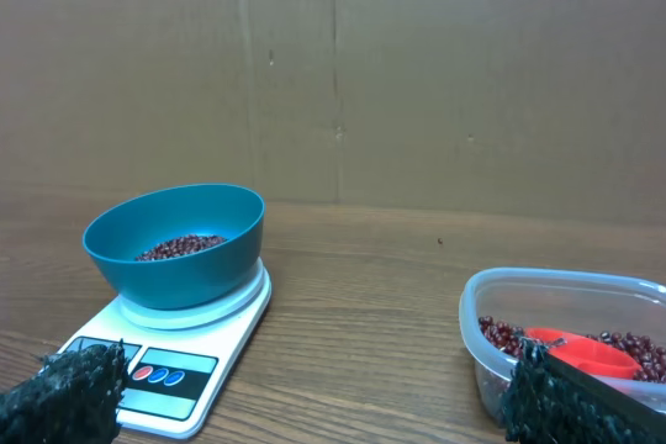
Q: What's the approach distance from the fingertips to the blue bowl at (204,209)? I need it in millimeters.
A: 351 mm
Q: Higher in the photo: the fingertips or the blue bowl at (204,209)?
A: the blue bowl at (204,209)
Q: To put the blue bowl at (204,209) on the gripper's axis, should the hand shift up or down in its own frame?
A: down
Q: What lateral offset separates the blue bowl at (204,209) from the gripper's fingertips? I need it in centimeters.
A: left by 13.8 cm
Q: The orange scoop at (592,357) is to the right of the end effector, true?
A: yes
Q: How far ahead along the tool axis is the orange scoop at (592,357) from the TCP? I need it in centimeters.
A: 12.4 cm
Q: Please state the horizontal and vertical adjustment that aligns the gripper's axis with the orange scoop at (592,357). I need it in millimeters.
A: right by 173 mm, down by 114 mm
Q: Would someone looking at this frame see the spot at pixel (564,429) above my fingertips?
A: no
